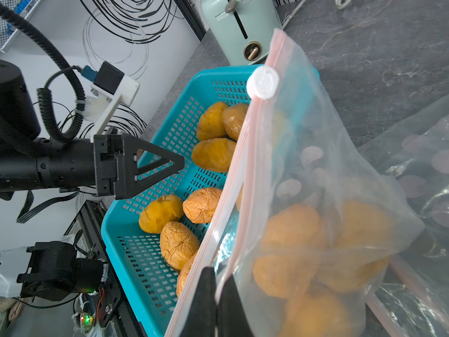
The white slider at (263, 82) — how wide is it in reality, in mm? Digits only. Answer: 16
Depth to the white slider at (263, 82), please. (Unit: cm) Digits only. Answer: 9.8
